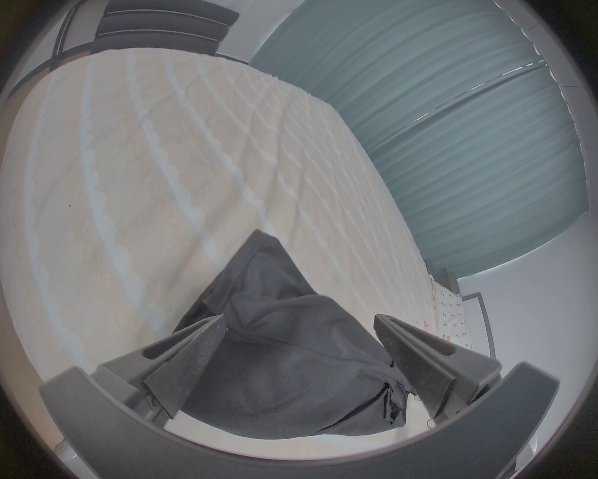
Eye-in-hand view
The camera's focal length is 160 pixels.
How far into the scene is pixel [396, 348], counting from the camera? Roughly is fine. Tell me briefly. From the lens, pixel [396, 348] is about 6 centimeters away.
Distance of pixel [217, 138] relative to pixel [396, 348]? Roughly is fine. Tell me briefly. From pixel [396, 348] to pixel [217, 138] it is 29 centimeters.
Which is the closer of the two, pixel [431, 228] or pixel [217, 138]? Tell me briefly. Depth-wise, of pixel [431, 228] and pixel [217, 138], the nearer is pixel [217, 138].
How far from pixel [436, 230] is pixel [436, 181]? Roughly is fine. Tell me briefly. Pixel [436, 181] and pixel [436, 230] sit about 48 centimeters from each other.
